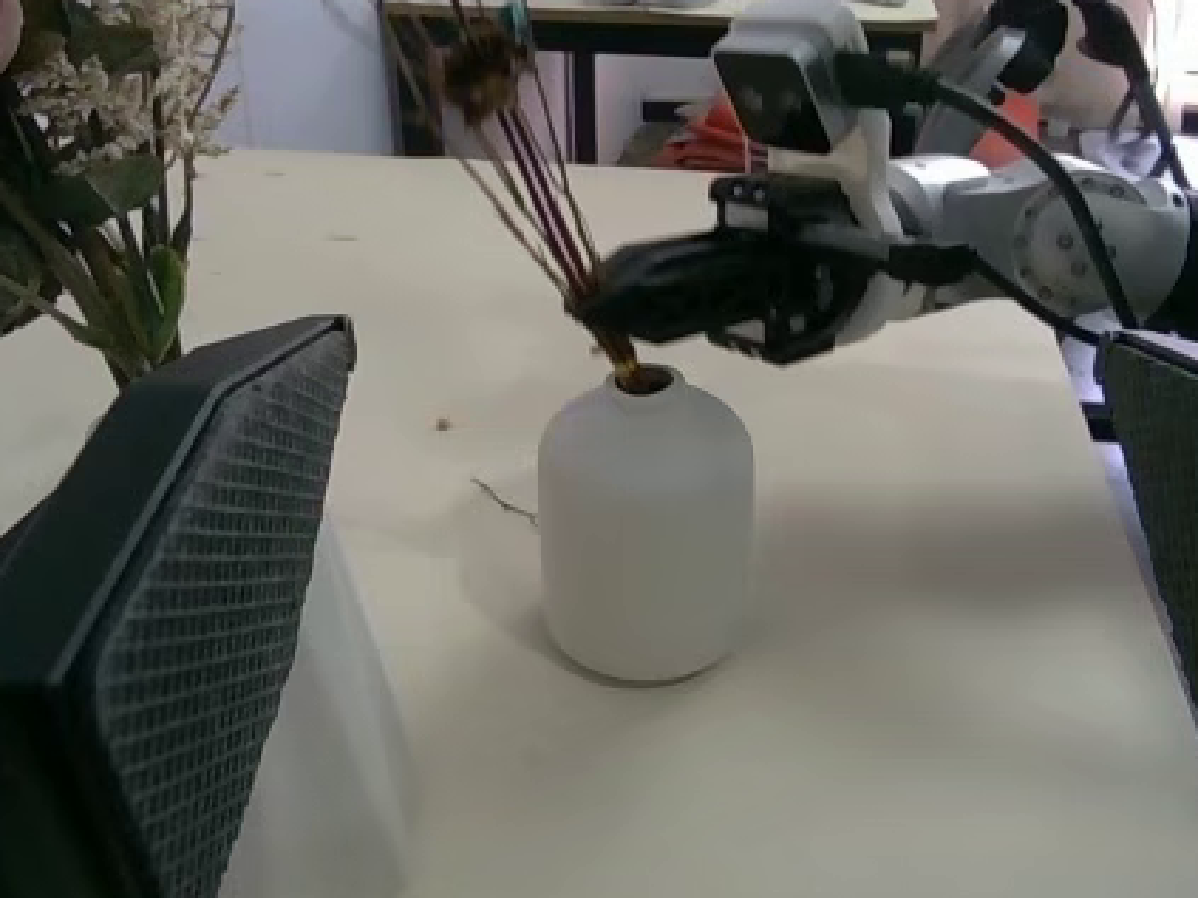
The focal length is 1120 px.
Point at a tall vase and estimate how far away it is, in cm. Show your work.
Position in the image: (641, 471)
Edges: (645, 395), (645, 681)
Apparent size = 681 - 395 = 286 px
True size ≈ 9.6 cm
Depth = focal length * true size / apparent size = 1120 * 9.6 / 286 = 37.6 cm
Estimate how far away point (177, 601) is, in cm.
6.7
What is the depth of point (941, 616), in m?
0.408
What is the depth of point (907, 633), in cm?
40.0
